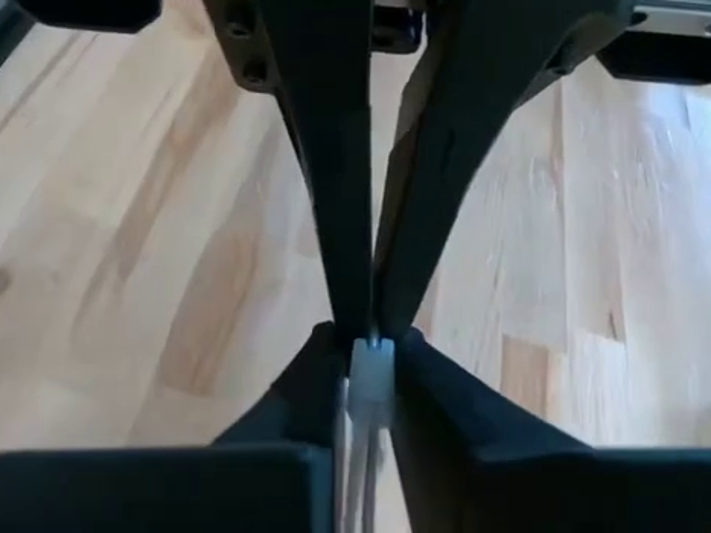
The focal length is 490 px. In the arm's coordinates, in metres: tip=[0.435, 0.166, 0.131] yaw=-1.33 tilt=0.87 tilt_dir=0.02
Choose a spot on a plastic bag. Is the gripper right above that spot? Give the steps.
Plastic bag: at (367, 384)
Spot straight below the gripper: (368, 345)
Gap right in the image ≈ -0.005 m
Gap up in the image ≈ -0.012 m
Image right, in the arm's axes = (cos(yaw), sin(yaw)) = (cos(-1.33), sin(-1.33)) = (0.238, -0.971)
Image up, in the arm's axes = (-sin(yaw), cos(yaw)) = (0.971, 0.238)
Move = gap right * image right + gap up * image up = -0.005 * (0.238, -0.971) + (-0.012) * (0.971, 0.238) = (-0.013, 0.002) m
Goal = tip + move = (0.435, 0.166) + (-0.013, 0.002) = (0.422, 0.168) m
Length of the move = sqrt((-0.013)^2 + 0.002^2) = 0.013 m
Lined up (within 0.02 m)? 0.013 < 0.02, so yes
